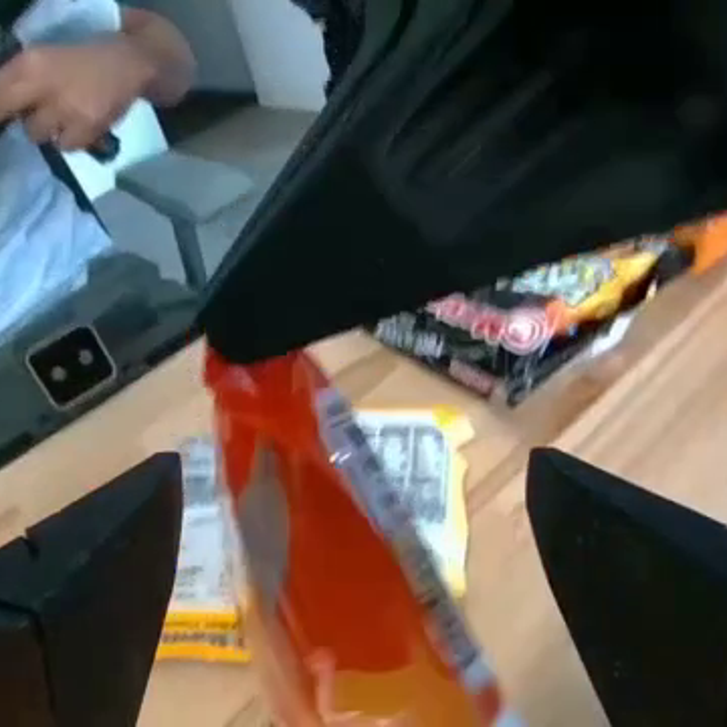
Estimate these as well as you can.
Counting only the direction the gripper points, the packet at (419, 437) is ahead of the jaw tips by 0.154 m.
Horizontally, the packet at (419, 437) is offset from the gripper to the right.
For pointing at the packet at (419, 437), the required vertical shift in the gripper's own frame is down.
